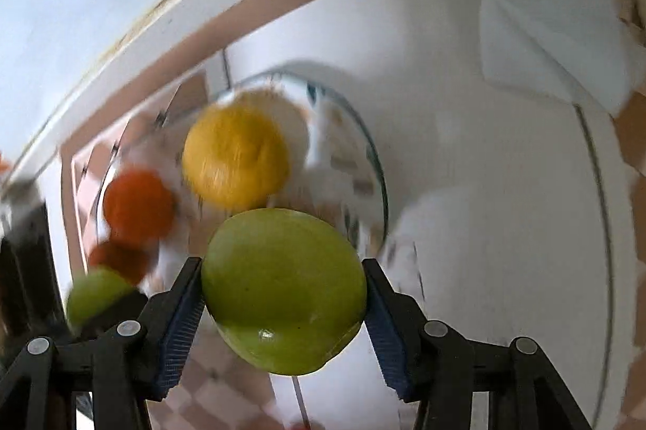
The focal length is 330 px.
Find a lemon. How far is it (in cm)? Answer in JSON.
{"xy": [234, 149], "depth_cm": 16.6}
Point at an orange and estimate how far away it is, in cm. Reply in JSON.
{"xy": [138, 206], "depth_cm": 22.6}
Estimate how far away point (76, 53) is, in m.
0.258
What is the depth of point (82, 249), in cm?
37.2
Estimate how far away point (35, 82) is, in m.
0.271
